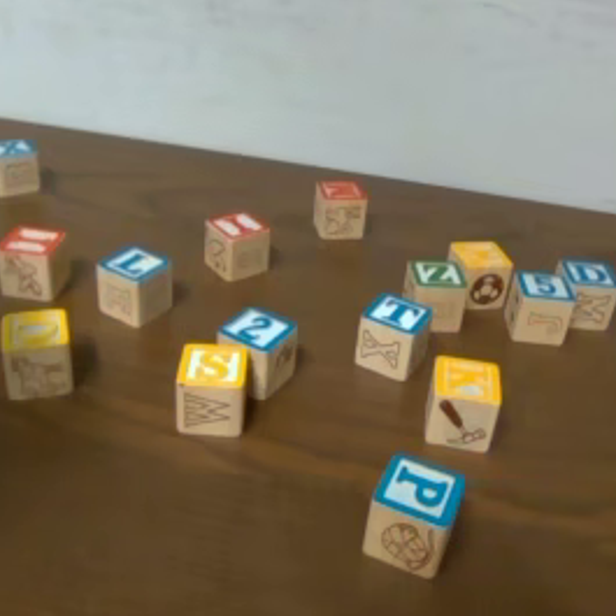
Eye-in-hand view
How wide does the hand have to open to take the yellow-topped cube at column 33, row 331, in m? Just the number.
0.029
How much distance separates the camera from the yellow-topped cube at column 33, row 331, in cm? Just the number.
35.4
